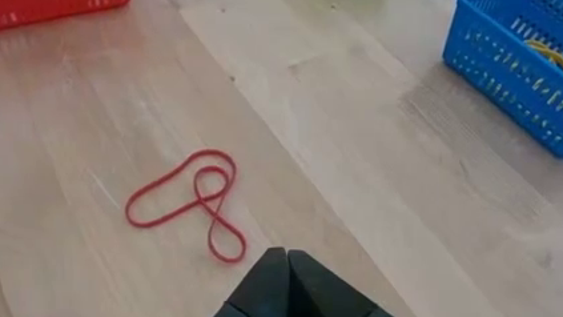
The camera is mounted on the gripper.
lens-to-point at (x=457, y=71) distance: 15 inches
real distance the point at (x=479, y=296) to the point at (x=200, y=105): 9 inches
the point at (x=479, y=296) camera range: 10 inches
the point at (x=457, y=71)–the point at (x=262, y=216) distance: 9 inches
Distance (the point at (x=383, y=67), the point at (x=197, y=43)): 6 inches
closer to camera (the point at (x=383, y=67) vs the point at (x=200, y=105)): The point at (x=200, y=105)
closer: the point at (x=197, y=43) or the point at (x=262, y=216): The point at (x=262, y=216)
